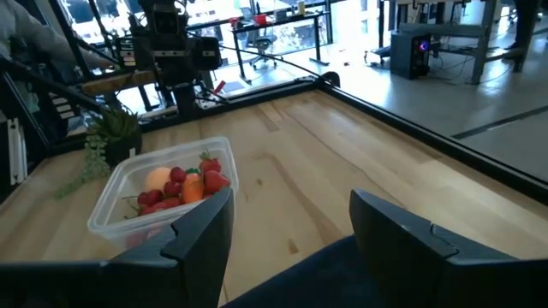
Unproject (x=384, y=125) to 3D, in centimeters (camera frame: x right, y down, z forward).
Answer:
(21.8, -5.2, 54.2)

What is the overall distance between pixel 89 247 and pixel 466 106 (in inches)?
117.33

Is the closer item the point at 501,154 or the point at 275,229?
the point at 275,229

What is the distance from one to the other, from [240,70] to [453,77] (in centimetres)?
294.6

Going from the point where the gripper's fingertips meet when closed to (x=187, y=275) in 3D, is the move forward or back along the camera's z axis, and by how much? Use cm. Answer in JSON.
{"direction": "back", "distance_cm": 5.2}

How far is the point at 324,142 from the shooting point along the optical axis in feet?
1.697

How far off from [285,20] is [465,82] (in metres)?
2.736

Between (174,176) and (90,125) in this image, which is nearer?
(174,176)

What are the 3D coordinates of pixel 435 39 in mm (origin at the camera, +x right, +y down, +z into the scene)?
(1926, -1331, 3274)

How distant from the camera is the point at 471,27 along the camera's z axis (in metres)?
2.821

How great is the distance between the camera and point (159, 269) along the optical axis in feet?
0.150

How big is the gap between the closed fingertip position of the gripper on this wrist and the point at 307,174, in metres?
0.331

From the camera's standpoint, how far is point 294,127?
1.964ft

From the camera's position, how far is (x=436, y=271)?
62 millimetres

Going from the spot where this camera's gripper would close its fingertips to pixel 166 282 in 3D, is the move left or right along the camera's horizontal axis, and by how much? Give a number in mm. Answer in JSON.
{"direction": "left", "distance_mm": 29}

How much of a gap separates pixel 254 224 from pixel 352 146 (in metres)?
0.233

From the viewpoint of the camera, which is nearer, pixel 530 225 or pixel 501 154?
pixel 530 225

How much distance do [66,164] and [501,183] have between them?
2.633 feet

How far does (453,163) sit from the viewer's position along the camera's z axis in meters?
0.400

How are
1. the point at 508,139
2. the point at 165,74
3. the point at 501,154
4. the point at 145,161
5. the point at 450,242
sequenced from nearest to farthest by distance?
the point at 450,242 < the point at 145,161 < the point at 165,74 < the point at 501,154 < the point at 508,139

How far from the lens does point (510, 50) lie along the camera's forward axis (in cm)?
303.5

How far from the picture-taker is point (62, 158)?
2.164 feet

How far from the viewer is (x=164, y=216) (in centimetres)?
30.1

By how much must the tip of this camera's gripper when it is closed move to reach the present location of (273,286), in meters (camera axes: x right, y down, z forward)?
(-0.010, 0.109, 0.156)

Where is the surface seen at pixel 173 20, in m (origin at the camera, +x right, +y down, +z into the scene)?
(-0.183, -0.244, 0.513)

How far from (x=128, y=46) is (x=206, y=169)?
290 mm

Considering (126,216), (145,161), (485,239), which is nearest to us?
(485,239)
